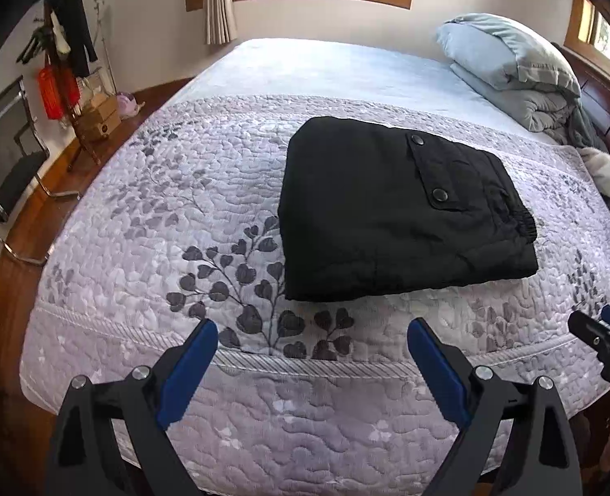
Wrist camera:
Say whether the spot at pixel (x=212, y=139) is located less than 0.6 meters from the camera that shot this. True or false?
True
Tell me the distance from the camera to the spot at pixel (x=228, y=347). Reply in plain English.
Looks like 0.215 meters.
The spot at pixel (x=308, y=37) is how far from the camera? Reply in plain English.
The camera is 1.330 meters from the spot at pixel (x=308, y=37).
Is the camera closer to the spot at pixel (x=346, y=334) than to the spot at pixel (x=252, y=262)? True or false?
True
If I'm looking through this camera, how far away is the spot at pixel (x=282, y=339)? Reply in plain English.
Approximately 0.222 meters.
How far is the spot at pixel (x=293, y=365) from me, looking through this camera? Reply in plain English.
Depth: 0.210 meters.
